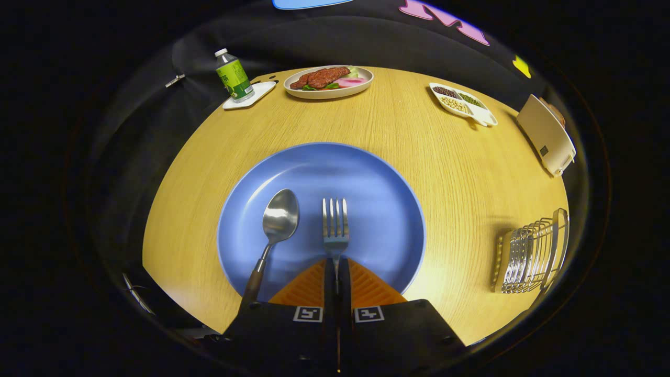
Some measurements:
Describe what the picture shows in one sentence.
A gripper reaches over a wooden table set with a large plate, a spoon and a fork, with dishes of food, a bottle and a wire rack around it.

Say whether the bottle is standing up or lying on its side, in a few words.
Standing upright.

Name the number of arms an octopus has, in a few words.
Eight arms.

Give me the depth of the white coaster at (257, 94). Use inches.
About 13 in.

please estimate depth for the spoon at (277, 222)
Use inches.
About 7 in.

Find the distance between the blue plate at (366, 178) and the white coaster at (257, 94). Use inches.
About 16 in.

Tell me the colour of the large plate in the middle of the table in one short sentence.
The large plate is blue.

